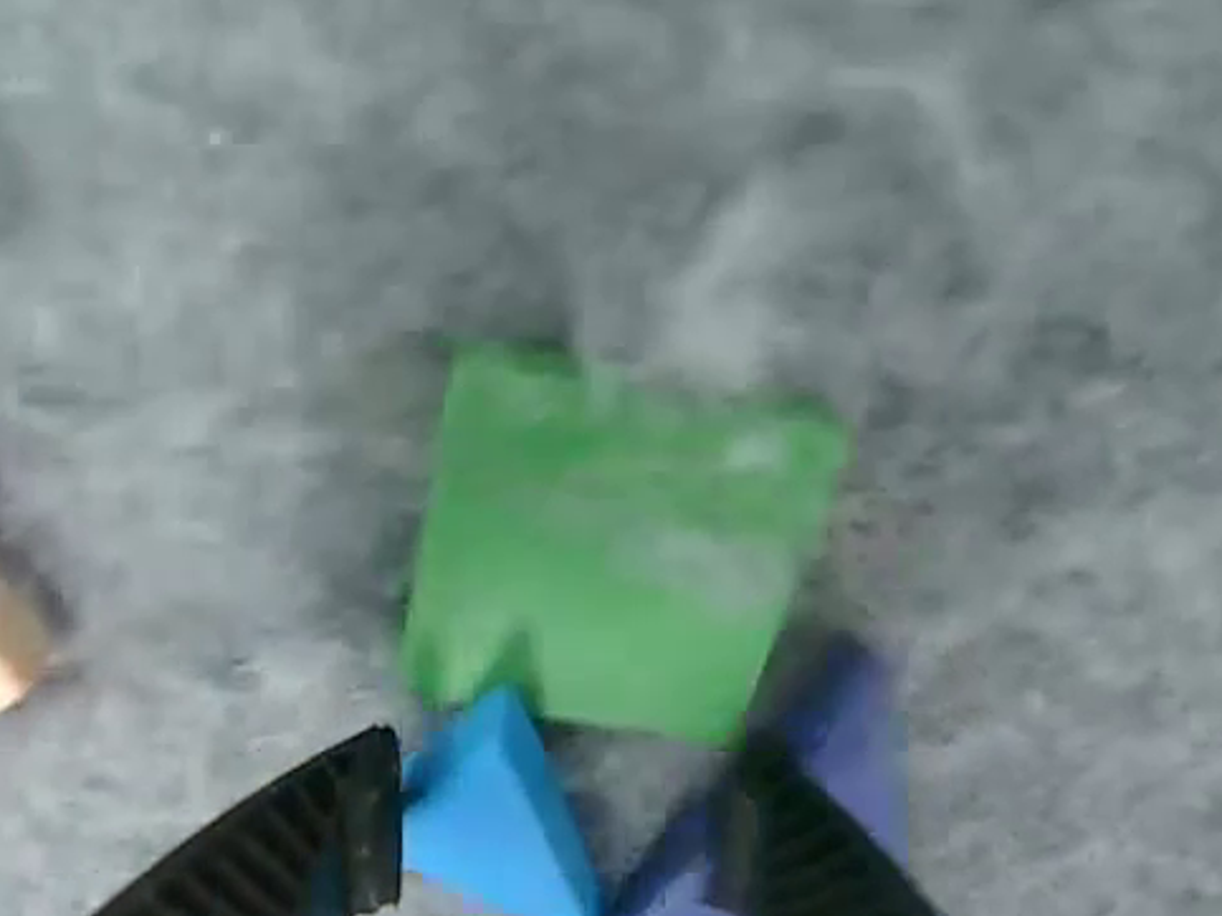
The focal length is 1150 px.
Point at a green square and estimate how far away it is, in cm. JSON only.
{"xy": [628, 555], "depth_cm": 11.3}
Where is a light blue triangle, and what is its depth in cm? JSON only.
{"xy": [494, 823], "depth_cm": 12.3}
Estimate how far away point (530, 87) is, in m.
0.09
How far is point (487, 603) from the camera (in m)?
0.12
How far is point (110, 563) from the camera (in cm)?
12.0
